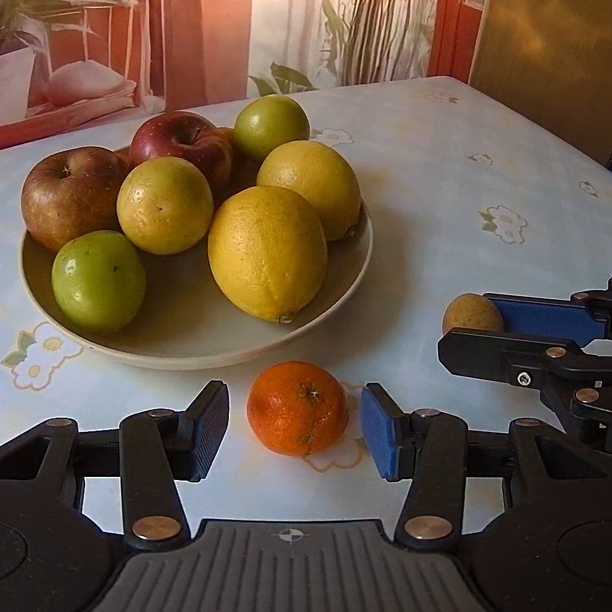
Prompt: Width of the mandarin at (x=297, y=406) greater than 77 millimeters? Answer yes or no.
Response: no

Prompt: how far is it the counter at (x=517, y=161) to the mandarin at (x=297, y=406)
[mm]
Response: As the crow flies, the counter at (x=517, y=161) to the mandarin at (x=297, y=406) is 344 millimeters.

